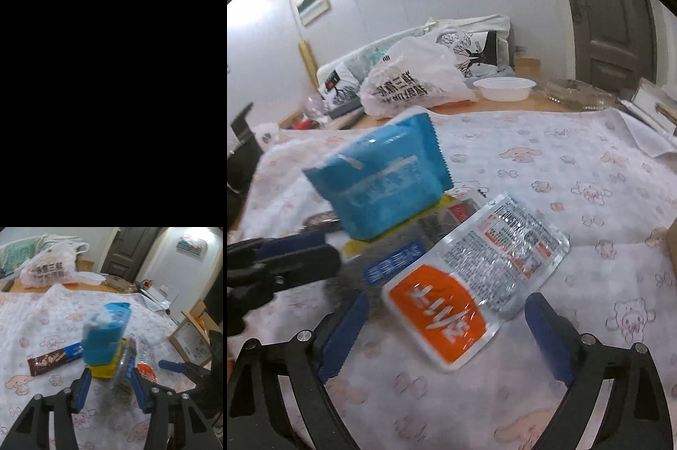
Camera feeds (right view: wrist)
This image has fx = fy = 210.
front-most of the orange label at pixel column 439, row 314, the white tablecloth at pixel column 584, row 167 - The orange label
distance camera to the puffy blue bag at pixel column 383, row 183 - 136 mm
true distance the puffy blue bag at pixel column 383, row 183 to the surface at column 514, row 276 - 107 mm
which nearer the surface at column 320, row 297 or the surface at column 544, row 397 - The surface at column 544, row 397
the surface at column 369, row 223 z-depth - 146 mm
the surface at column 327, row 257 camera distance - 102 mm
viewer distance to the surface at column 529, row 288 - 131 mm
